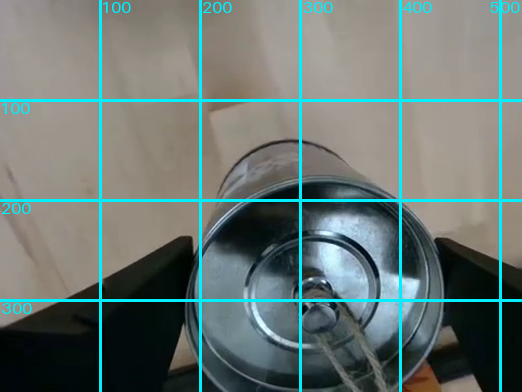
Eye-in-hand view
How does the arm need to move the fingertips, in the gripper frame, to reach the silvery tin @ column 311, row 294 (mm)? Left by 3 millimeters / down by 1 millimeter / back by 17 millimeters.
